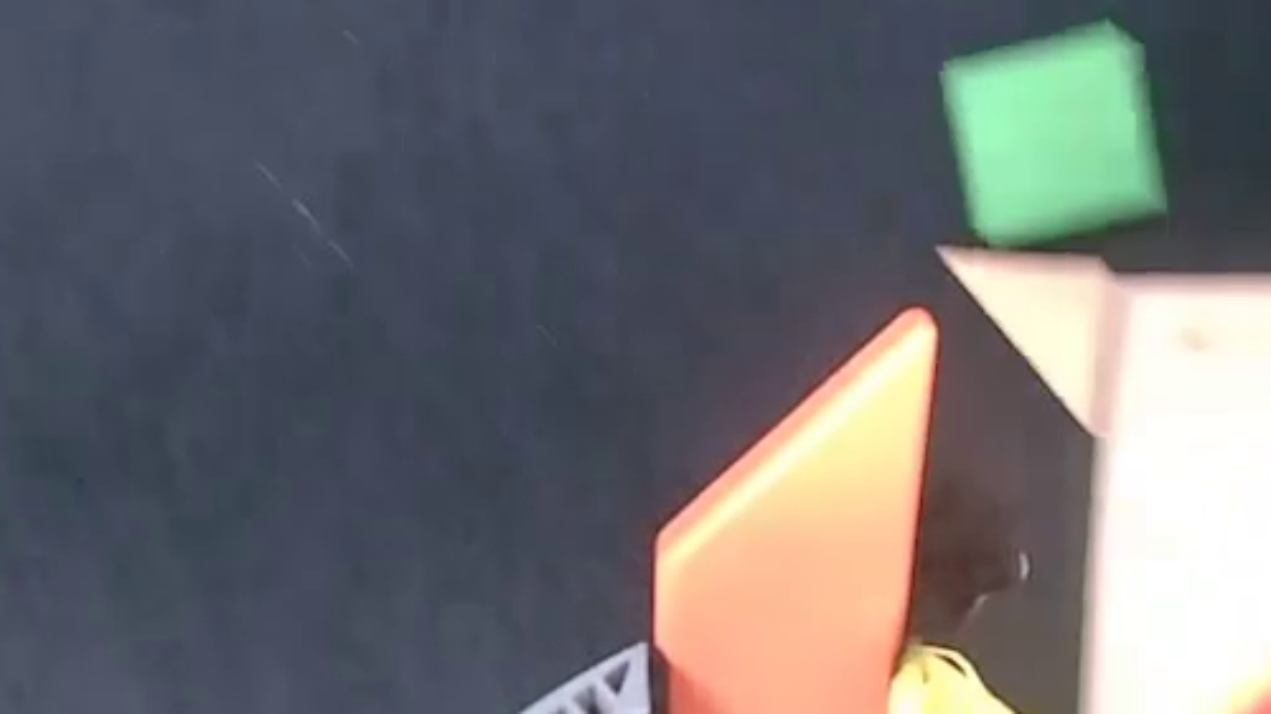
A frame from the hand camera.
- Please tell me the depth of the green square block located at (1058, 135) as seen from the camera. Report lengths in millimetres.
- It's about 230 mm away.
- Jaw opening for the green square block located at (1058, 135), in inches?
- Something like 1.5 in.
